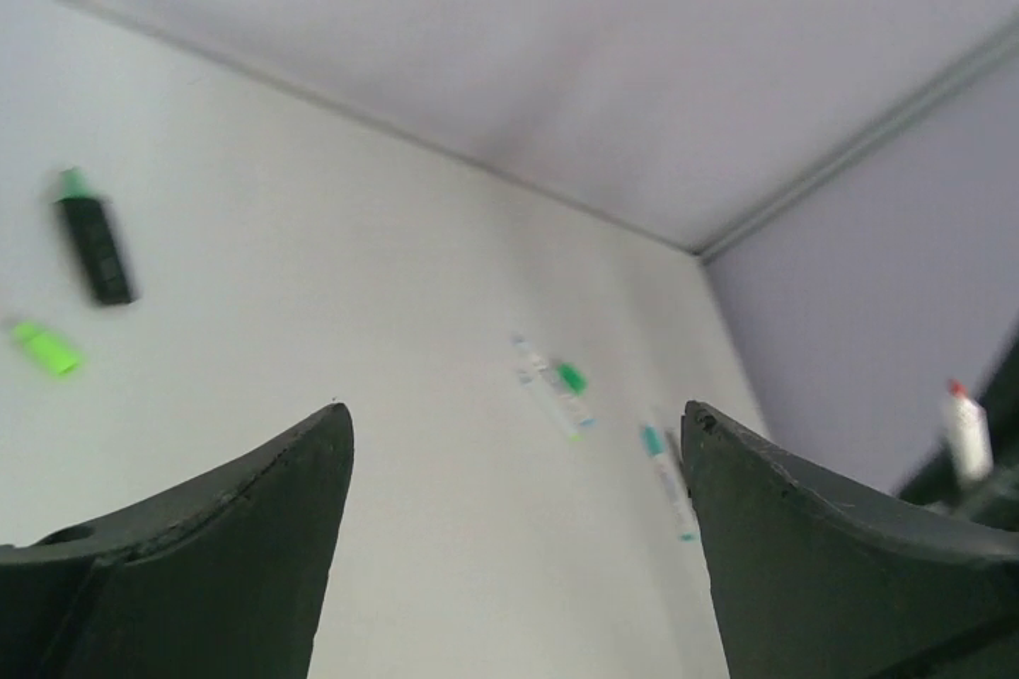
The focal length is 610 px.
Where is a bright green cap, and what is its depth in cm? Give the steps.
Pixel: (43, 345)
Edge pixels: (15, 326), (72, 368)
Apparent size = sqrt((72 - 15)**2 + (368 - 326)**2) = 71 px
Physical size ~ 3.8 cm
Distance from the camera = focal length * physical size / apparent size = 610 * 3.8 / 71 = 32.6 cm
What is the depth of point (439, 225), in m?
0.611
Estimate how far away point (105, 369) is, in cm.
35.8
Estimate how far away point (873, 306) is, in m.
0.808
